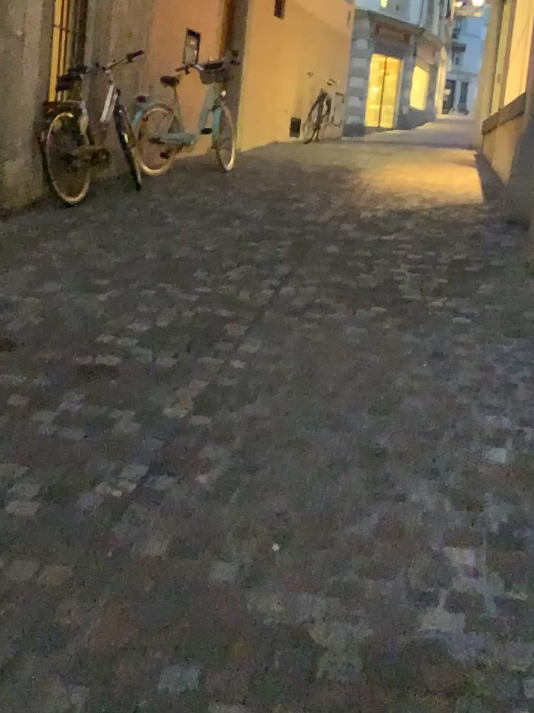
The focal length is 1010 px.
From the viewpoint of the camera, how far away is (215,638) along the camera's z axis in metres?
2.19

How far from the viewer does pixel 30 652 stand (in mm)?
2104

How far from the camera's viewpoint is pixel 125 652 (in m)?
2.13

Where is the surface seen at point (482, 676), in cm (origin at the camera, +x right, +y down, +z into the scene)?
(42, 62, 209)

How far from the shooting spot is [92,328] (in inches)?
166

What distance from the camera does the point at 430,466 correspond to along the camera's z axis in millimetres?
3067

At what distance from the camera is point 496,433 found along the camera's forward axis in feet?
11.0

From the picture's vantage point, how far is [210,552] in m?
2.54

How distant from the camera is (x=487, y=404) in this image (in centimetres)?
361

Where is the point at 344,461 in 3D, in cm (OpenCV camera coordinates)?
(23, 31, 308)

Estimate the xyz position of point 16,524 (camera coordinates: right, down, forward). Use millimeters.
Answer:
(-641, 425, 2617)

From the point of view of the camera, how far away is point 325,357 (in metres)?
4.06
